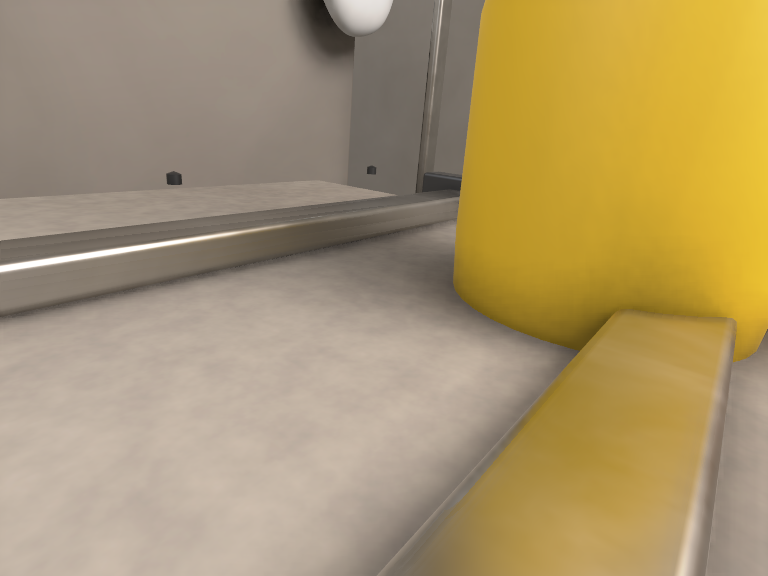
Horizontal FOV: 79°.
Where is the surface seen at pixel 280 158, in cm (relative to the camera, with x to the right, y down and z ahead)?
(-19.7, -24.7, 89.0)

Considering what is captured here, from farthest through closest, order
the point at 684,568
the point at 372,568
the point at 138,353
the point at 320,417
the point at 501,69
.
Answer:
the point at 501,69 > the point at 138,353 > the point at 320,417 > the point at 372,568 > the point at 684,568

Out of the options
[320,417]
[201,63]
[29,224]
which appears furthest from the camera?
[201,63]

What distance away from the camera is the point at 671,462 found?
11.9 cm

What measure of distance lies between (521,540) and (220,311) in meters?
0.203

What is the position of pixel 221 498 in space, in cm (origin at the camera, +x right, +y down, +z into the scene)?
(-4.6, 6.0, 13.2)

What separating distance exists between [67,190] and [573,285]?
662 millimetres

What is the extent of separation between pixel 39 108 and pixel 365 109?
4.389ft

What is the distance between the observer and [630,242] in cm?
21.7

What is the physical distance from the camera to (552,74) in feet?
0.716

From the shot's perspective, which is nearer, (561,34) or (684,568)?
(684,568)

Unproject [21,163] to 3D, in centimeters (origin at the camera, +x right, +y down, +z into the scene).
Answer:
(-44.9, -15.4, 57.8)

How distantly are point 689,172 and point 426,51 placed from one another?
1566mm

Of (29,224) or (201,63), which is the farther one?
(201,63)

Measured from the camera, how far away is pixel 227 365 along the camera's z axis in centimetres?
20.1

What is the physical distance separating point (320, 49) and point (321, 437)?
35.48 inches

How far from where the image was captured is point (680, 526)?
0.325 feet

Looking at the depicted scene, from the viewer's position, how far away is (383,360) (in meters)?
0.217

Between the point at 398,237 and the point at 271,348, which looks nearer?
the point at 271,348

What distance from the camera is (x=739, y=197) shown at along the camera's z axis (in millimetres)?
204

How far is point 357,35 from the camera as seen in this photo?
0.863 metres

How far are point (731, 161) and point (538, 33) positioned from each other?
10.2 cm

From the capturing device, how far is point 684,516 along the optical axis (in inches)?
4.01
